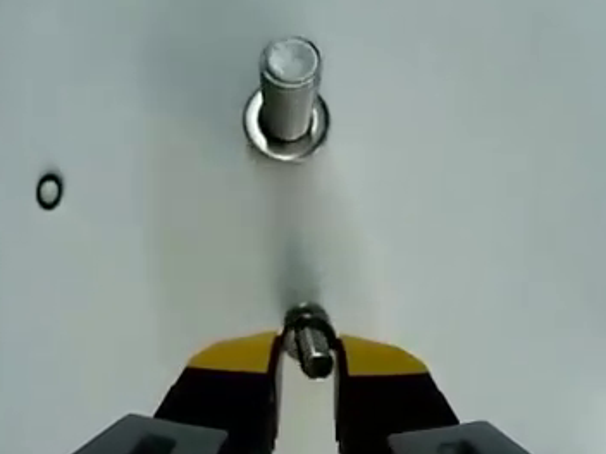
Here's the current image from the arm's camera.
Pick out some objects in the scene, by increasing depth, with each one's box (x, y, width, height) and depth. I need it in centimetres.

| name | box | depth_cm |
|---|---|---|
| silver metal cylinder | [260, 38, 62, 105] | 10.2 |
| metal flange ring | [243, 89, 86, 73] | 14.8 |

